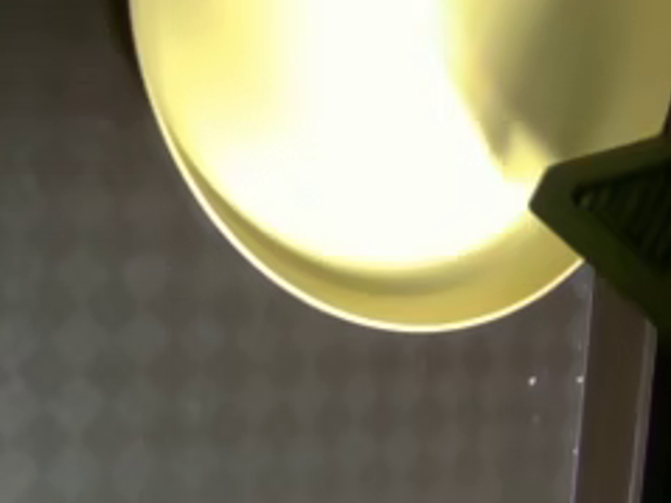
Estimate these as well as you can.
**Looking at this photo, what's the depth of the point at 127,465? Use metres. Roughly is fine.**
about 0.24 m

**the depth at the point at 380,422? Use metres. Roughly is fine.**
about 0.28 m

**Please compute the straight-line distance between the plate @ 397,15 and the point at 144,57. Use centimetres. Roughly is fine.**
about 8 cm

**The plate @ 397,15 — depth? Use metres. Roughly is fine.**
about 0.27 m

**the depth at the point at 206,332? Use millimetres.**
about 250 mm

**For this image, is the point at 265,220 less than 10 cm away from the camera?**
nope

